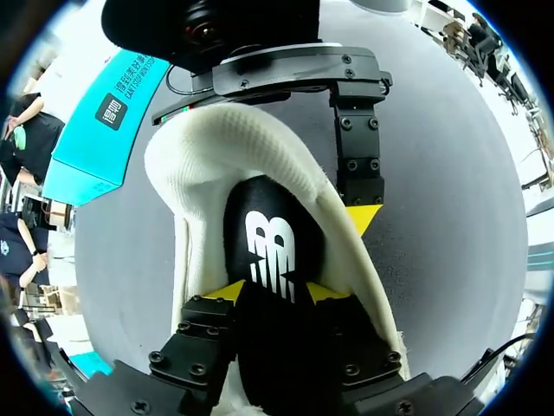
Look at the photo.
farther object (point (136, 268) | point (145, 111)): Point (145, 111).
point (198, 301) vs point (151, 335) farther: Point (151, 335).
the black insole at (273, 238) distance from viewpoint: 4.0 inches.
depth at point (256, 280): 4.1 inches.
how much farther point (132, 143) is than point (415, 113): 3.4 inches.
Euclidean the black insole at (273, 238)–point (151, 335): 8.9 inches.
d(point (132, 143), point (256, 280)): 12.1 inches.
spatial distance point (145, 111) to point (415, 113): 16.7 inches.
